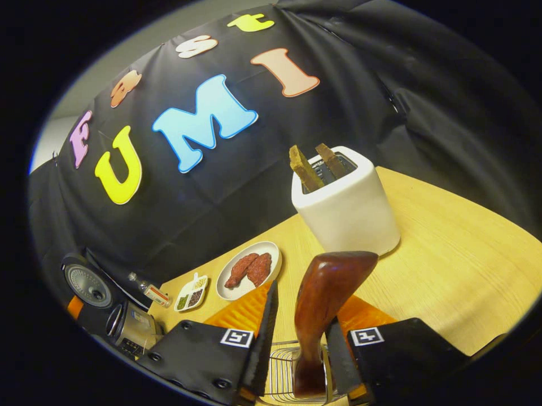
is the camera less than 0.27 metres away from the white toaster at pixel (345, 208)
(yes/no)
Yes
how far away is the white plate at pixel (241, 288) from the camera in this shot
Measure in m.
0.359 metres, roughly.
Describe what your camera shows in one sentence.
My gripper holds a glossy brown object above a pale wooden table with a white toaster, a plate of reddish-brown food and a small divided dish, in front of a black curtain with colourful letters.
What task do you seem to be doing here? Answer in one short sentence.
I seem to be using my gripper to move a brown, glossy wooden-looking object over a table of food items.
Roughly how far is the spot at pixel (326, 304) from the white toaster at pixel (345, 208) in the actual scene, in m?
The distance is about 0.147 metres.
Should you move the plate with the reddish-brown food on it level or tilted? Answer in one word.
Level
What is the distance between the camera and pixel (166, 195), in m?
0.591 metres, roughly.
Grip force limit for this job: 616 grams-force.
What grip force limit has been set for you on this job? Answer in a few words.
616 grams-force
